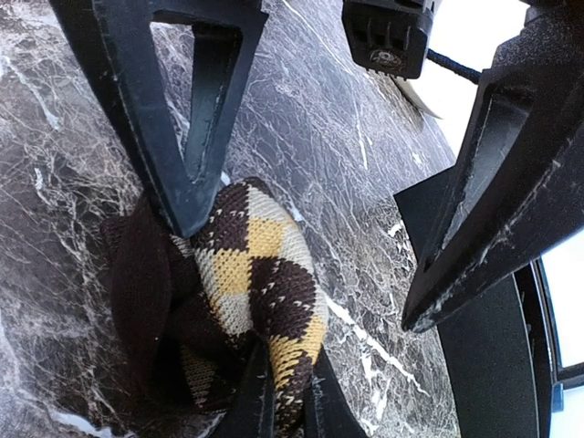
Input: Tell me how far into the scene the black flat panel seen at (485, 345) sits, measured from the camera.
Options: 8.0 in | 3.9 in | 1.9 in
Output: 8.0 in
